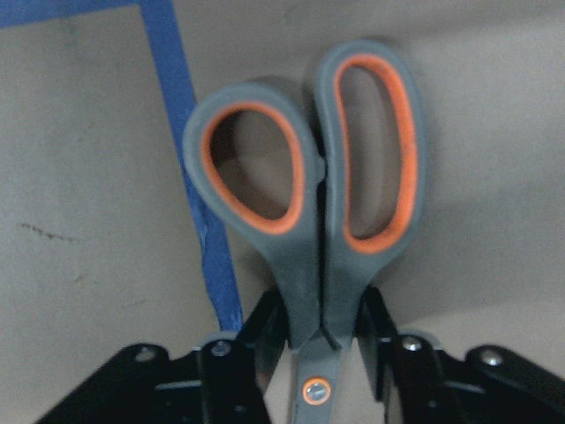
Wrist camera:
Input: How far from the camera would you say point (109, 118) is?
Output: About 13.1 centimeters
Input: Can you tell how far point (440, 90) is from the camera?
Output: About 14.3 centimeters
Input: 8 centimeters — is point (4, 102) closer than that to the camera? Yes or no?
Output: No
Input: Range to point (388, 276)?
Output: About 14.9 centimeters
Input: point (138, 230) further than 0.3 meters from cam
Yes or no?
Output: No
